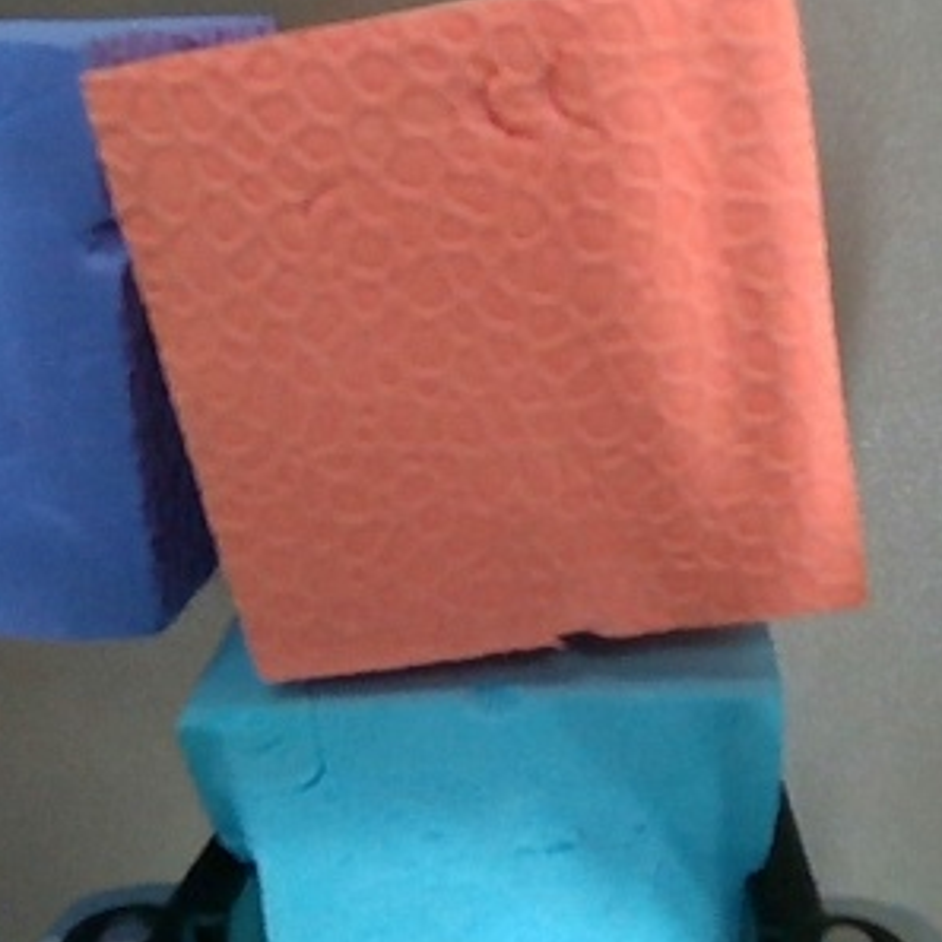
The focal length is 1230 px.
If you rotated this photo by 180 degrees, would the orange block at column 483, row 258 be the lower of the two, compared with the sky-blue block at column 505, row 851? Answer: Yes
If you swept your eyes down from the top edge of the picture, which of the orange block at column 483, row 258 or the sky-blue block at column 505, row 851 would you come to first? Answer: The orange block
